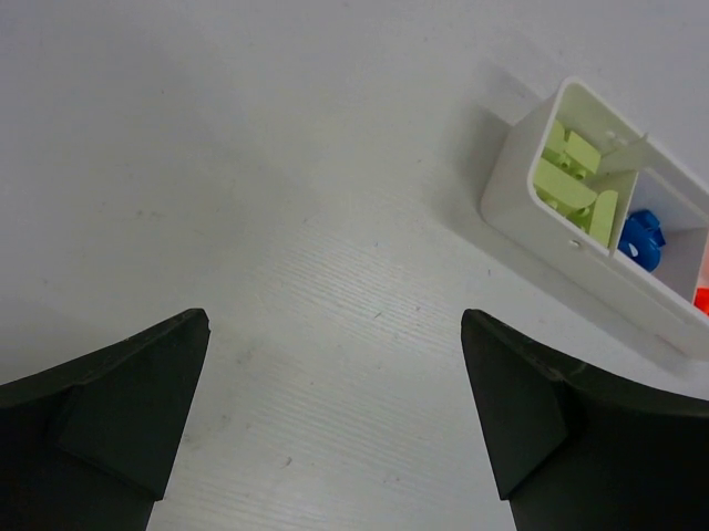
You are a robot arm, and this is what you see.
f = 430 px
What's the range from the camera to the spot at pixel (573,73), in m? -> about 0.362 m
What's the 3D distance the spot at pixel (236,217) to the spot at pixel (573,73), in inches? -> about 12.1 in
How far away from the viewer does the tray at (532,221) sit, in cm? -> about 27.5 cm
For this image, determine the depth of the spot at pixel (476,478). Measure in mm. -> about 286 mm
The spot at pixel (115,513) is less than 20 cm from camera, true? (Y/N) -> Y
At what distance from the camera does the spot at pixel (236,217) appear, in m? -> about 0.248 m
